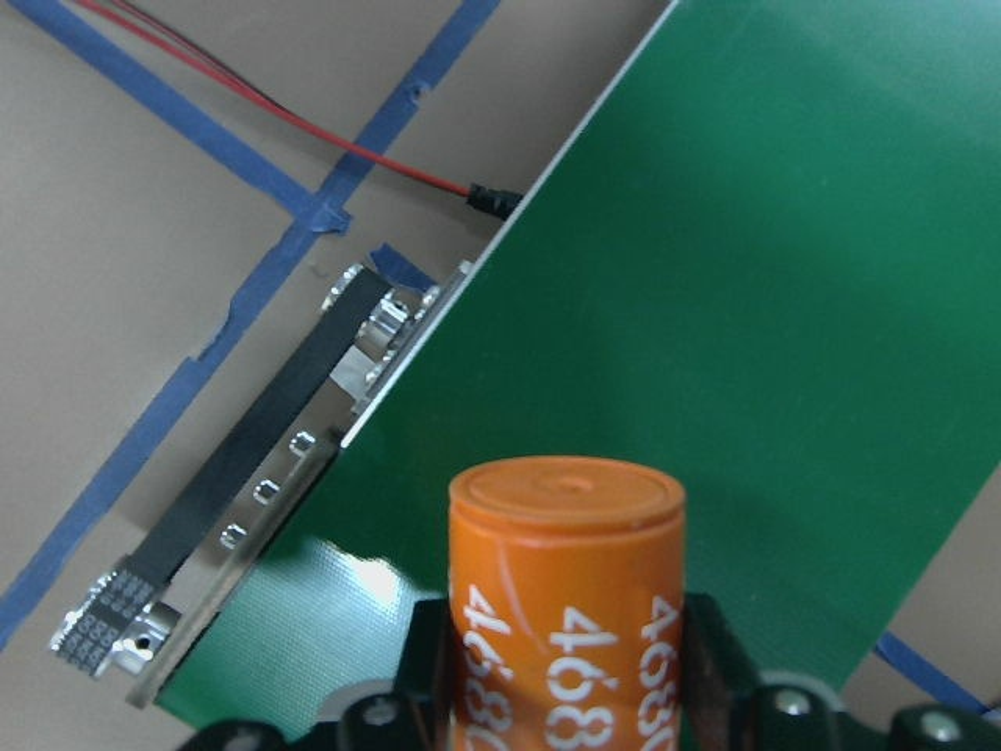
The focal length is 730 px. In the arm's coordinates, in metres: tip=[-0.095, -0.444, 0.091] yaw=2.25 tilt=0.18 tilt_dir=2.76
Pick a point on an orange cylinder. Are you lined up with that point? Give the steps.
Orange cylinder: at (565, 543)
Where the gripper would land: (561, 638)
Offset right in the image: about -0.006 m
Offset up in the image: about 0.029 m
Image right, in the arm's axes = (cos(yaw), sin(yaw)) = (cos(2.25), sin(2.25)) = (-0.628, 0.778)
Image up, in the arm's axes = (-sin(yaw), cos(yaw)) = (-0.778, -0.628)
Move = offset right * image right + offset up * image up = -0.006 * (-0.628, 0.778) + 0.029 * (-0.778, -0.628) = (-0.019, -0.023) m
New position = tip + move = (-0.095, -0.444) + (-0.019, -0.023) = (-0.114, -0.467) m
Distance to move = sqrt((-0.019)^2 + (-0.023)^2) = 0.030 m
Lined up (within 0.02 m)? 0.030 >= 0.02, so no
